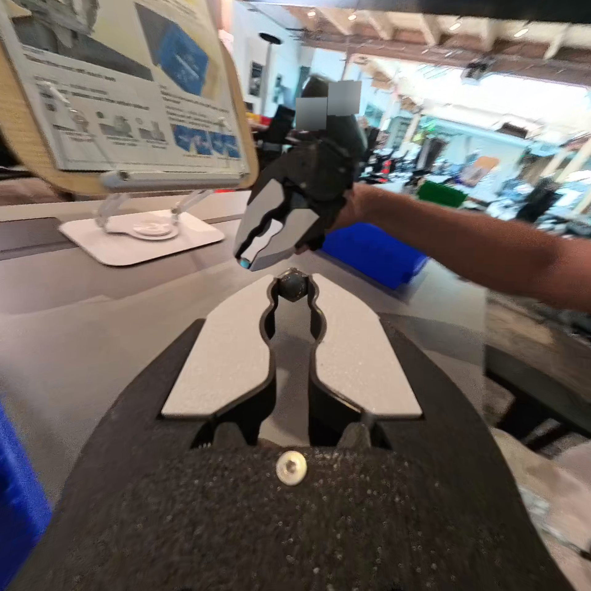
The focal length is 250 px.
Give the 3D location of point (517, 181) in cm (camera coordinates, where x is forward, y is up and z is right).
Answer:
(436.4, 201.3, 390.3)

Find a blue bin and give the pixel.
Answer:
[374,252]

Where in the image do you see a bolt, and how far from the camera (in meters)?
[290, 287], 0.127 meters

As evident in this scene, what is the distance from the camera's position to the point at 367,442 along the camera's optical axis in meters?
0.057

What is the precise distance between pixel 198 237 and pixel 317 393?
0.481 metres

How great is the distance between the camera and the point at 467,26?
14.266ft

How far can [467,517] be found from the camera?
43 millimetres

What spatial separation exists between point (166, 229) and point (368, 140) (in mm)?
4179

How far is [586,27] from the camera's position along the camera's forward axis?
11.571 ft

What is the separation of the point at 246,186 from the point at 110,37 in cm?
23.6

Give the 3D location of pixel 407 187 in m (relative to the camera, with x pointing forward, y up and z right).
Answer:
(2.097, 0.910, 0.946)

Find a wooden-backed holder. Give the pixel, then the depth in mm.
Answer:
(245,126), 457 mm

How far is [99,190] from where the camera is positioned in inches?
11.05

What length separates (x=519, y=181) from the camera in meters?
4.334

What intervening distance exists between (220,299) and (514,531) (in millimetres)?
349

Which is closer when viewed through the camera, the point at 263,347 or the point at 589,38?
the point at 263,347

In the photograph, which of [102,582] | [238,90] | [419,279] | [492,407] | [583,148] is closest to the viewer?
[102,582]

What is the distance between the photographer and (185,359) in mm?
77

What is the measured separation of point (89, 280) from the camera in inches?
12.82

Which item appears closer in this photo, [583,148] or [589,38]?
[589,38]
